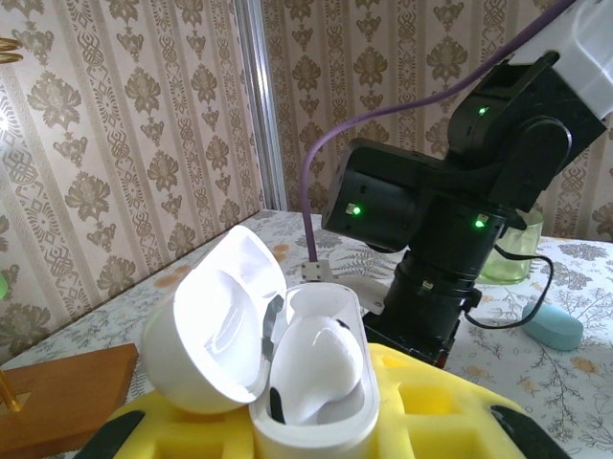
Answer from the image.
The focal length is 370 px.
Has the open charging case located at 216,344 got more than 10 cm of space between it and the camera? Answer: No
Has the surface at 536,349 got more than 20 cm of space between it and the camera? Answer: Yes
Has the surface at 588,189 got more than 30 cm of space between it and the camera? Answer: Yes
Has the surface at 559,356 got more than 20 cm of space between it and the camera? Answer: Yes
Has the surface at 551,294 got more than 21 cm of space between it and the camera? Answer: Yes
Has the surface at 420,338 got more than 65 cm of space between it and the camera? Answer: No
